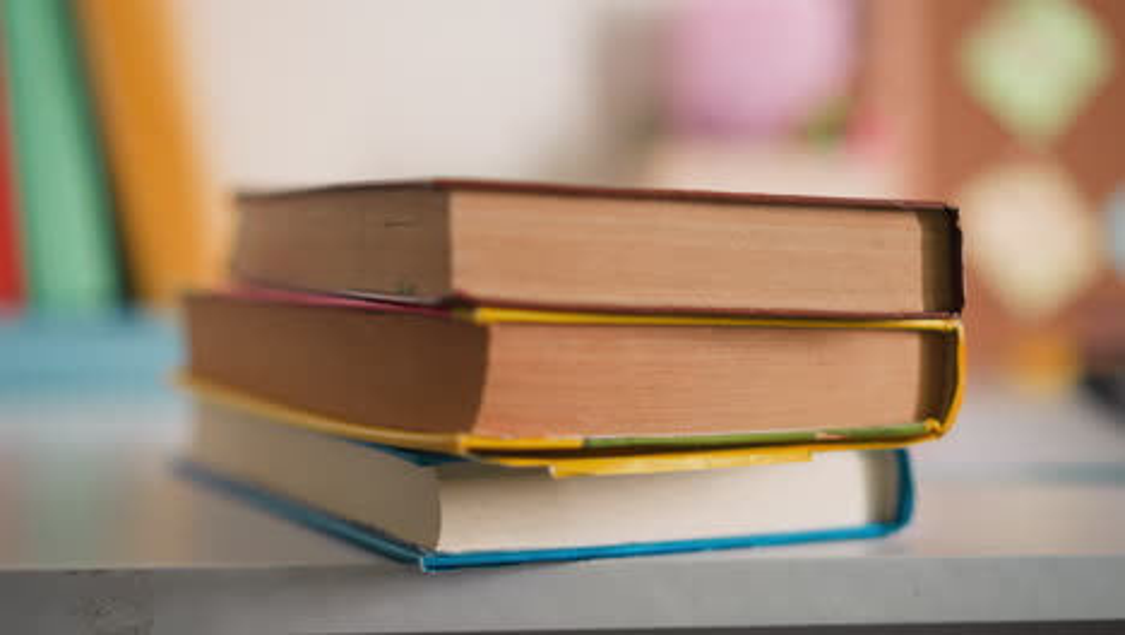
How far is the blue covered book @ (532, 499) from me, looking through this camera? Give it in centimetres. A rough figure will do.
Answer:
52 cm, roughly.
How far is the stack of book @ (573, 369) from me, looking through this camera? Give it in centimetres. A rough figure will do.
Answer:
51 cm, roughly.
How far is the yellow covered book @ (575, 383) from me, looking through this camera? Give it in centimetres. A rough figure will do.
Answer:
51 cm, roughly.
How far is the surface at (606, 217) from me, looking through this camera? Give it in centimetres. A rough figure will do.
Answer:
51 cm, roughly.
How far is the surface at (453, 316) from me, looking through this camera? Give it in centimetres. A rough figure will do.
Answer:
50 cm, roughly.
